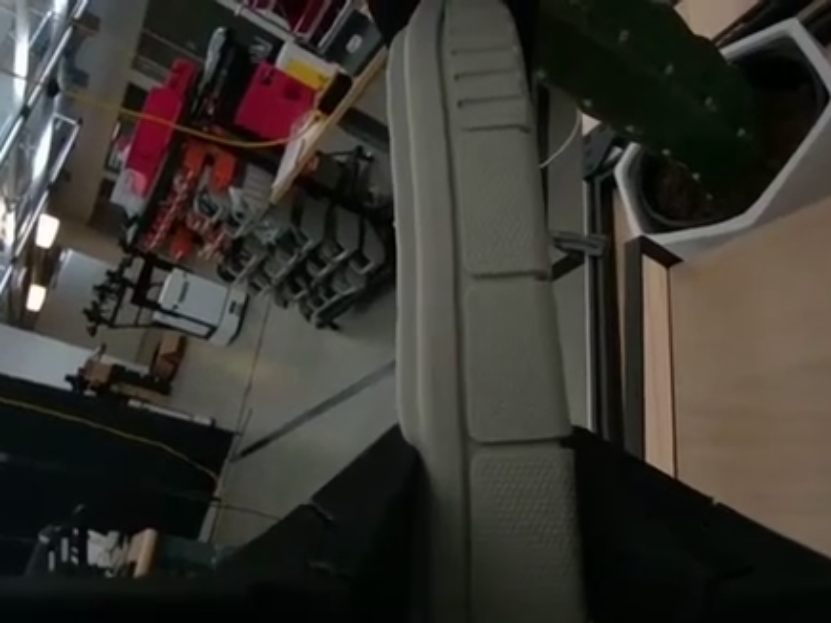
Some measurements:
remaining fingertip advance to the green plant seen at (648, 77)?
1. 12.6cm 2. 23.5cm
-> 2. 23.5cm
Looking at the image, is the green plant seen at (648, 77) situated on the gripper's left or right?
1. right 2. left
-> 1. right
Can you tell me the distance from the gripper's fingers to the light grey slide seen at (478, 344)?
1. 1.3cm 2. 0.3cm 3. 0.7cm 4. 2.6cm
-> 4. 2.6cm
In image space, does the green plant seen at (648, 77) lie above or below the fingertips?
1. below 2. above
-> 2. above
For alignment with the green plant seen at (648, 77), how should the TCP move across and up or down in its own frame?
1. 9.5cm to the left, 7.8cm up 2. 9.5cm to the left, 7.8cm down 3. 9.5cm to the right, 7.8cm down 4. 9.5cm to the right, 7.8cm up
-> 4. 9.5cm to the right, 7.8cm up
